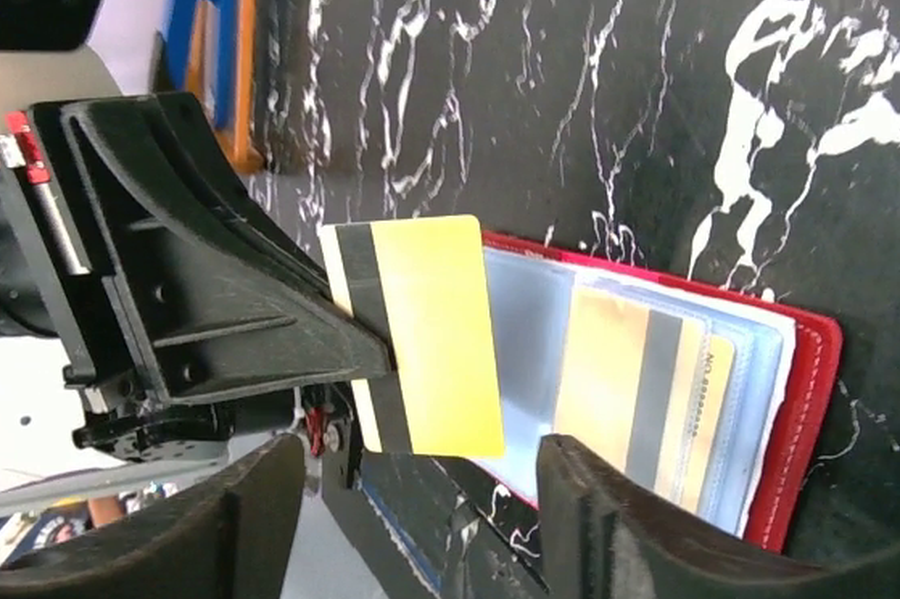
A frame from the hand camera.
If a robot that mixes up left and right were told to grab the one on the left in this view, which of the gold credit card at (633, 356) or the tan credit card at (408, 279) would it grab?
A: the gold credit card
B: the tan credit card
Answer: A
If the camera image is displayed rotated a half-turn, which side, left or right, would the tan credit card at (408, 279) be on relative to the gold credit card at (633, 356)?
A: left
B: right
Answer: B
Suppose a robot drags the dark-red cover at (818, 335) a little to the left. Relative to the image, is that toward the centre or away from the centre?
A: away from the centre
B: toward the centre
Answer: B
